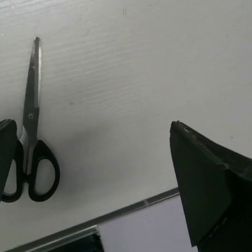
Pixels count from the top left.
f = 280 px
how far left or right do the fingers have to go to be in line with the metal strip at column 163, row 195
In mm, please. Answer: 76 millimeters to the right
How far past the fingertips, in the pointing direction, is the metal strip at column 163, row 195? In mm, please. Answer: Roughly 30 millimeters
